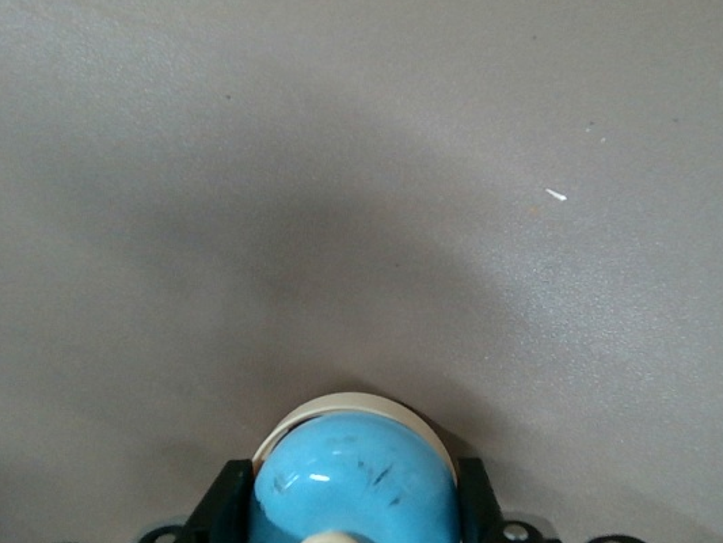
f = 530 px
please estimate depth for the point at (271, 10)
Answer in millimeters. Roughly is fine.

161 mm

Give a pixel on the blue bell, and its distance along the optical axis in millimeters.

(354, 511), 124 mm

